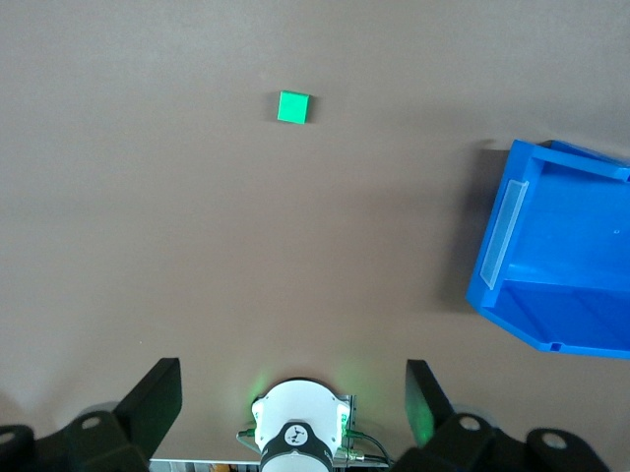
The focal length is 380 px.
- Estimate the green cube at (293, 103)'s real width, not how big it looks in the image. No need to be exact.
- 36 millimetres.
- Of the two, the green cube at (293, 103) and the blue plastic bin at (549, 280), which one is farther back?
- The blue plastic bin.
